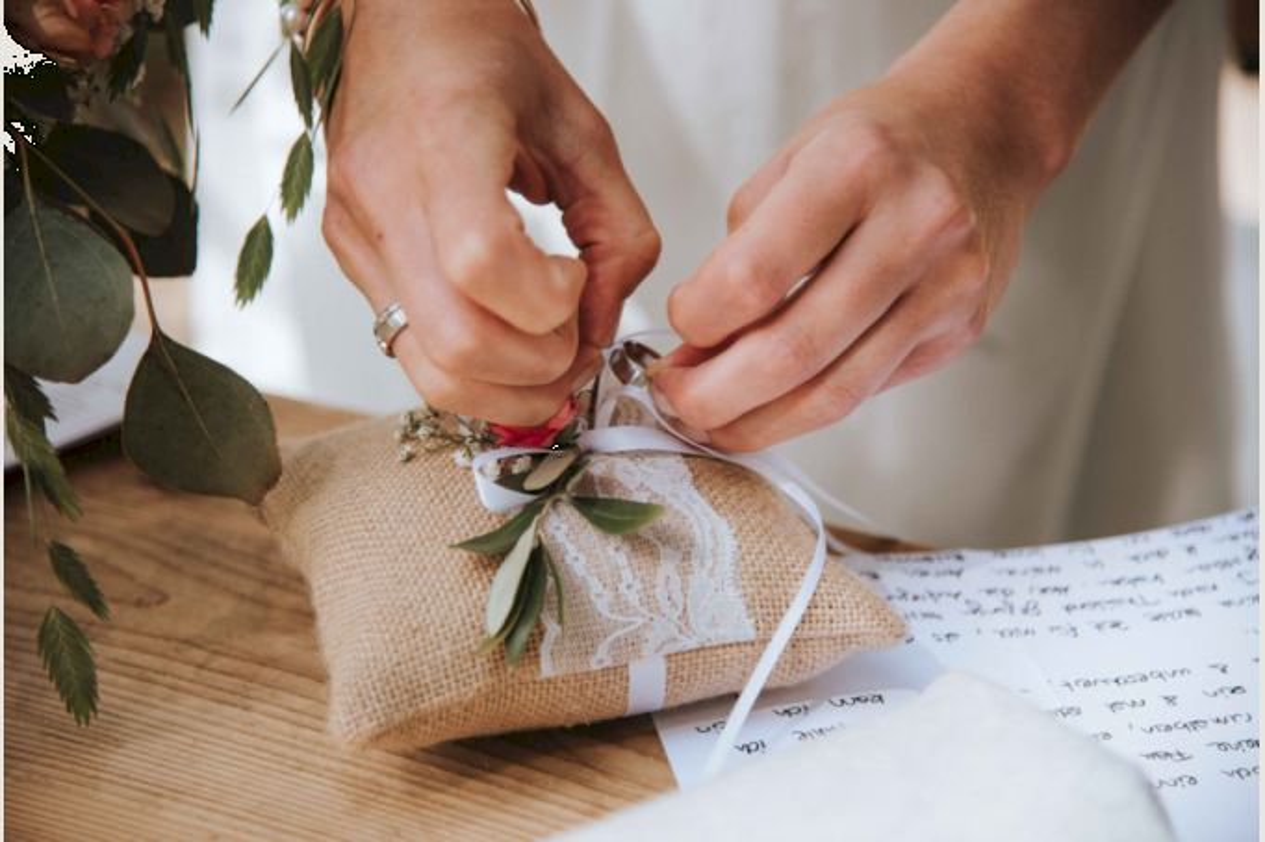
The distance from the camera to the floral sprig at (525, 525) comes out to 304 millimetres.
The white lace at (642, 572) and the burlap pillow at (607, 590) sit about 12 millimetres from each other.
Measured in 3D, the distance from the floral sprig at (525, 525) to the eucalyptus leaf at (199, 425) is 98 millimetres.
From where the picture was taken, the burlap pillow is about 301 millimetres away.
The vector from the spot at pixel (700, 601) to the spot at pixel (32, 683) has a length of 206 millimetres.
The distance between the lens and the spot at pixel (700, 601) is 308 millimetres.
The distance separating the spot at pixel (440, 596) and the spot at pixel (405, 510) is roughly 37 millimetres.
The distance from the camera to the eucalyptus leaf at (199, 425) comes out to 297 millimetres.
